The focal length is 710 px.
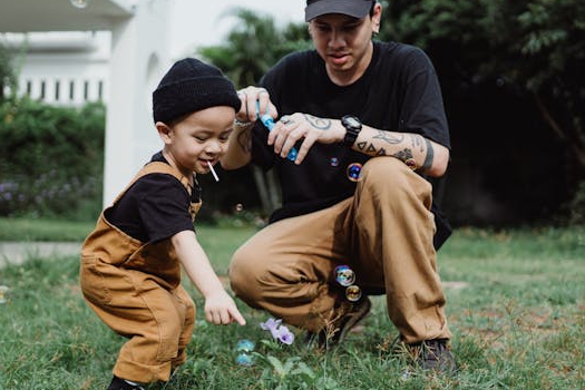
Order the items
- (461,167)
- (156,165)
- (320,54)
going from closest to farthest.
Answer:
(156,165), (320,54), (461,167)

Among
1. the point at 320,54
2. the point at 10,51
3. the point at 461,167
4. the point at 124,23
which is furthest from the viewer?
the point at 10,51

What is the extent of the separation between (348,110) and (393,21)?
8.56 m

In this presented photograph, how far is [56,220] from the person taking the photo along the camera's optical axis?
11.7 m

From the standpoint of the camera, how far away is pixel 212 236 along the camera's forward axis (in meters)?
8.97

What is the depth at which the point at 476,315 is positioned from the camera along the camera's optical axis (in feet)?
10.8

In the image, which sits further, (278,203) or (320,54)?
(278,203)

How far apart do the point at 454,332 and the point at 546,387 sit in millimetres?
798

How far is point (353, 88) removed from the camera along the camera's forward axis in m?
2.67

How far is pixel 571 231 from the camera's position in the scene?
299 inches

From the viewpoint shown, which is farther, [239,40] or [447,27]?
[239,40]

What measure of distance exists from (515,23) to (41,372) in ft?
25.8

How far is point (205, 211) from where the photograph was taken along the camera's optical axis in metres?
13.3

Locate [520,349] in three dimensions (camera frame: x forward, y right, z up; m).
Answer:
(2.41, 0.76, -0.52)

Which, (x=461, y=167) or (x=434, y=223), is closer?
(x=434, y=223)

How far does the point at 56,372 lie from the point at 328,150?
1209 millimetres

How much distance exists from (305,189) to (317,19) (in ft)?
2.12

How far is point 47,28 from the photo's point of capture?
7.56 metres

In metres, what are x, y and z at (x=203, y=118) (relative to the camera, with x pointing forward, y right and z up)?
(2.00, -0.25, 0.21)

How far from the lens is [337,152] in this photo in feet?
8.73

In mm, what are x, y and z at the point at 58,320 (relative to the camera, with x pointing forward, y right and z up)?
(3076, -1004, -537)

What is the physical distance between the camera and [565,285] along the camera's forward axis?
13.3 feet

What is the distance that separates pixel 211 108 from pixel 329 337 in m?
0.86
